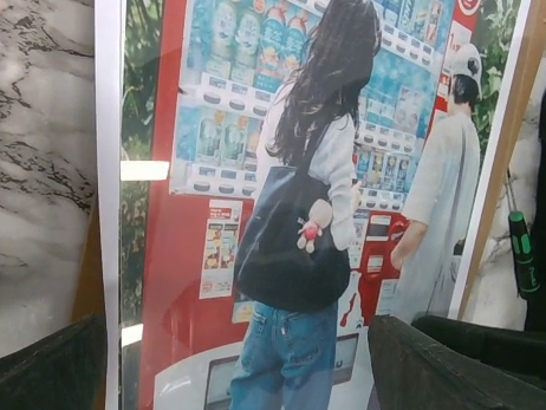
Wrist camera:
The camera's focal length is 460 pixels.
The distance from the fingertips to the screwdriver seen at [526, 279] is 36.1 cm.
